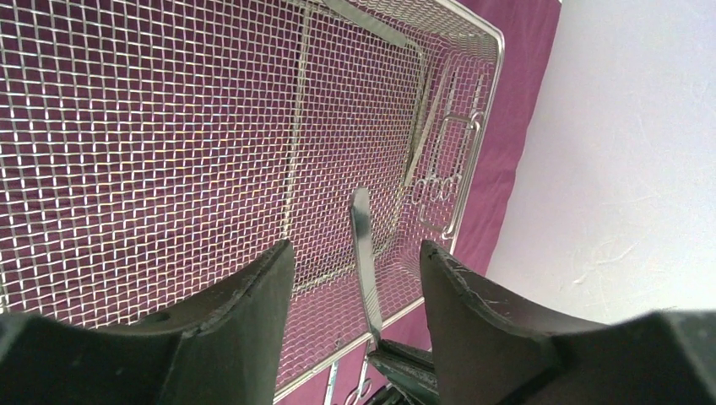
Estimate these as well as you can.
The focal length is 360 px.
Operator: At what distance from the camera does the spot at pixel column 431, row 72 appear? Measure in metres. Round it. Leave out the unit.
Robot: 0.35
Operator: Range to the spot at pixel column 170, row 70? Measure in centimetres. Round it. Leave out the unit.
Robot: 18
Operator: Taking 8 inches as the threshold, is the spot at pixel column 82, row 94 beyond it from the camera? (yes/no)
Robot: No.
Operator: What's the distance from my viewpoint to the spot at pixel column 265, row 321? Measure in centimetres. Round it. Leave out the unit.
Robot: 10
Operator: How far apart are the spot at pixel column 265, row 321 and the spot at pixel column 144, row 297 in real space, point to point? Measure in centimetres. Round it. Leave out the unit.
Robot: 14
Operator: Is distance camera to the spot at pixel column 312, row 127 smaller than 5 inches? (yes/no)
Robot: No.
